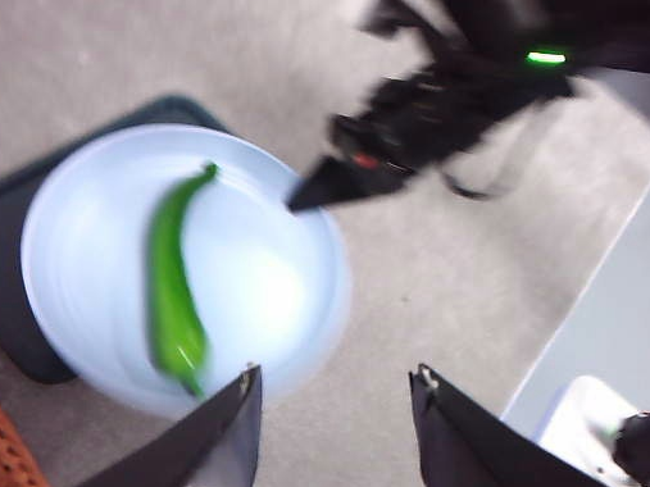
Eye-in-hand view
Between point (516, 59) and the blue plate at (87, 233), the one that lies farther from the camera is the blue plate at (87, 233).
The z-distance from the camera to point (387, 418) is 45 cm.
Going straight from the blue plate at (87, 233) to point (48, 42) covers 31 cm.
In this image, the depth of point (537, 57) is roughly 27 cm.
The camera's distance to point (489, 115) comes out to 29 cm.
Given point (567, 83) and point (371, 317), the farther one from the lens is point (371, 317).
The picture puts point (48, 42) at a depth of 56 cm.
